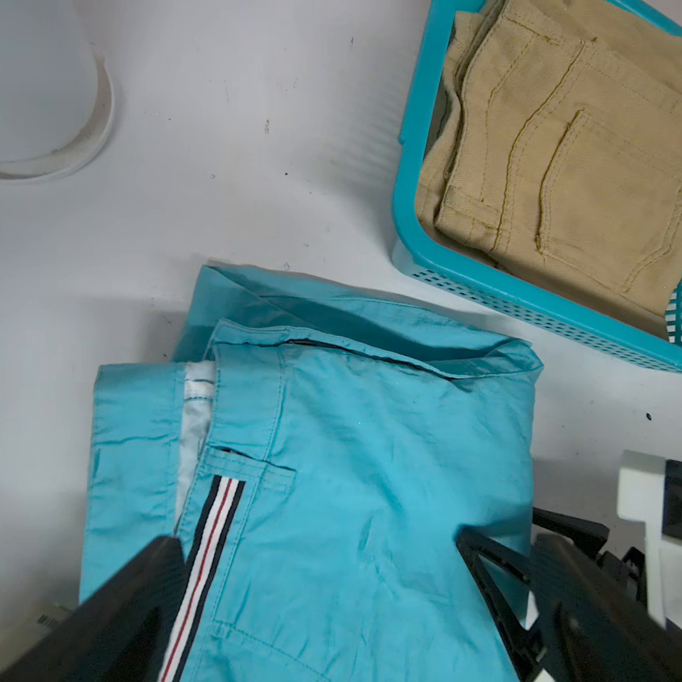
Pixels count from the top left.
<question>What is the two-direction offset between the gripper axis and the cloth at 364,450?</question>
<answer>Right: 0.1 in / down: 3.3 in.</answer>
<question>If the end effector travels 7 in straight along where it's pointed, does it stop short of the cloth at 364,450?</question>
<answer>No.</answer>
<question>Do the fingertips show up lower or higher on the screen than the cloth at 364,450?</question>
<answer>Lower.</answer>
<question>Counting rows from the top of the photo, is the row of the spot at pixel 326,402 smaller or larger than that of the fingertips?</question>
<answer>Smaller.</answer>
